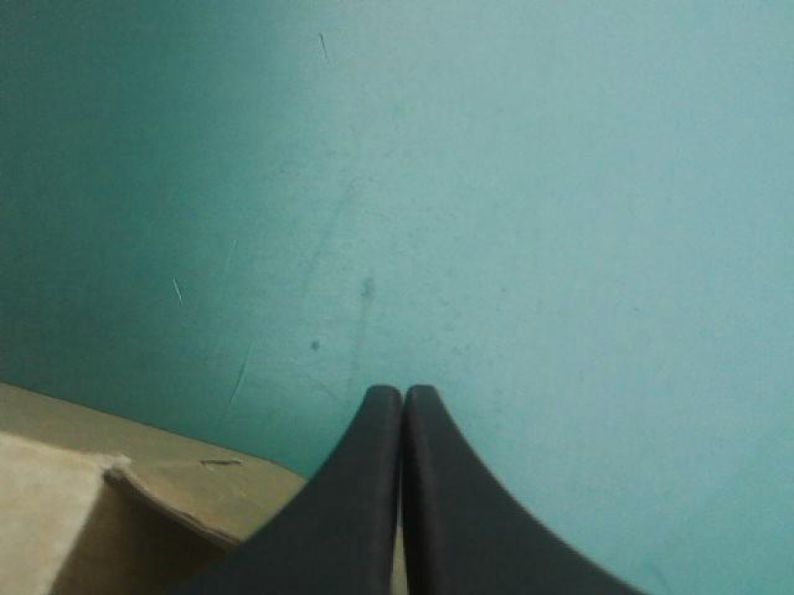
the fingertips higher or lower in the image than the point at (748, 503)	Higher.
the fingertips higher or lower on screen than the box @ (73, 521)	Higher.
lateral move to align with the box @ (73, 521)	Left by 6.4 centimetres.
